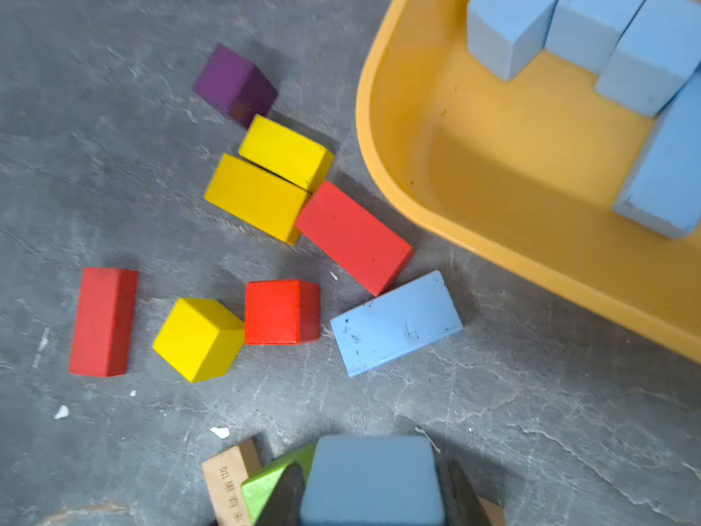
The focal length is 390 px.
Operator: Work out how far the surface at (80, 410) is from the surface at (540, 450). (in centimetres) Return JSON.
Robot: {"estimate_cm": 27.0}
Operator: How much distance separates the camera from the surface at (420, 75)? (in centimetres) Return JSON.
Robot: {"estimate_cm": 18.4}
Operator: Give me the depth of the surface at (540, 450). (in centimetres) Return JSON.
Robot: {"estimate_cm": 17.3}
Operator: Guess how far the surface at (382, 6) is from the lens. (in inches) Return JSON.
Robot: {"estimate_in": 8.9}
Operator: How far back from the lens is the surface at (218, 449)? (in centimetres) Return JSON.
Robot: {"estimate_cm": 22.1}
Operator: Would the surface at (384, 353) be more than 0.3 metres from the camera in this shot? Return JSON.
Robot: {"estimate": false}
